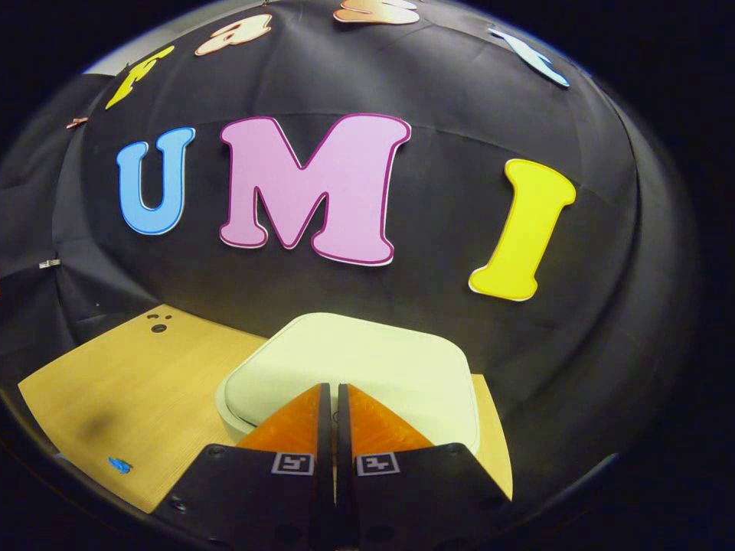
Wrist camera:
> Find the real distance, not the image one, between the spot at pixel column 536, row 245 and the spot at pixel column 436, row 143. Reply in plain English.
Just about 28.2 centimeters.
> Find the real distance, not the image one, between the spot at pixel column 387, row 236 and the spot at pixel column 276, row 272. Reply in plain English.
Just about 22.2 centimeters.
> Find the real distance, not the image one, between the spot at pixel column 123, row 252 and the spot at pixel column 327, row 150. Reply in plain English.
Just about 65.5 centimeters.
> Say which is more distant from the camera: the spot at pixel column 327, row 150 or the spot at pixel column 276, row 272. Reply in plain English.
I'd go with the spot at pixel column 276, row 272.
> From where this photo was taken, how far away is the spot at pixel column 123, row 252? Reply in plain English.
Somewhere near 43.9 centimeters.
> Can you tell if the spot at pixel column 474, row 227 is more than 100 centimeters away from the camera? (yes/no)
no
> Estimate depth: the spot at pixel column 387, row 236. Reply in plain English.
41.6 centimeters from the camera.
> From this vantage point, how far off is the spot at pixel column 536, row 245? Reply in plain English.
Depth: 39.6 centimeters.
